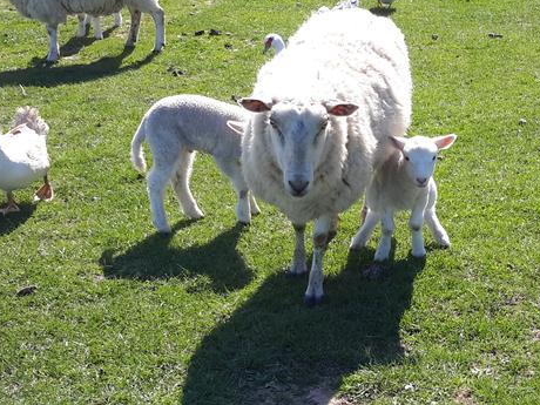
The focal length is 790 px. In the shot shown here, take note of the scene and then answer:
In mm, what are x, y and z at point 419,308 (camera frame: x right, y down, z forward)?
(1189, 839, 6139)

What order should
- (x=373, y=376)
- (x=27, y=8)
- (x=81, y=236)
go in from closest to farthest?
1. (x=373, y=376)
2. (x=81, y=236)
3. (x=27, y=8)

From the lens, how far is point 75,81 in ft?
39.8

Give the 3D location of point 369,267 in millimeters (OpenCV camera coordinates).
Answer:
(857, 556, 6738)

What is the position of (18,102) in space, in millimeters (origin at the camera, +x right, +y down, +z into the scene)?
(-3343, -1324, 11365)

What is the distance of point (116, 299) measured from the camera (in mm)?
6710

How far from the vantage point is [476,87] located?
34.6 ft

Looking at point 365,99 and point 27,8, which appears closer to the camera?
point 365,99

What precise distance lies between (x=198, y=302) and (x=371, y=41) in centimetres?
292

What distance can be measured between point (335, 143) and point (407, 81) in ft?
6.12

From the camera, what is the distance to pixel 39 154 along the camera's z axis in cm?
835

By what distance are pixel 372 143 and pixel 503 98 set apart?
14.6 ft

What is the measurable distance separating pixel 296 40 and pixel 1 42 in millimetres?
8374

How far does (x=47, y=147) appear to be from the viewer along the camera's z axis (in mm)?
9918

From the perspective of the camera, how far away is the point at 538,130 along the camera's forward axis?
30.0 feet

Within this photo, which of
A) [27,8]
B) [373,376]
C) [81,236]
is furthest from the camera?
[27,8]

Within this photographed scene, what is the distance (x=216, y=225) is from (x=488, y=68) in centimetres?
551

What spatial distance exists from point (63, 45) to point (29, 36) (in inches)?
30.7

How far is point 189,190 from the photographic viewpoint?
815cm

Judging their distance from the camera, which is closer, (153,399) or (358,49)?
(153,399)

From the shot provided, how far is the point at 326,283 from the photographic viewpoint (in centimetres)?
659

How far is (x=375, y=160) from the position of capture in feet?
21.6

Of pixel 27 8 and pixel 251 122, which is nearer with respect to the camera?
pixel 251 122
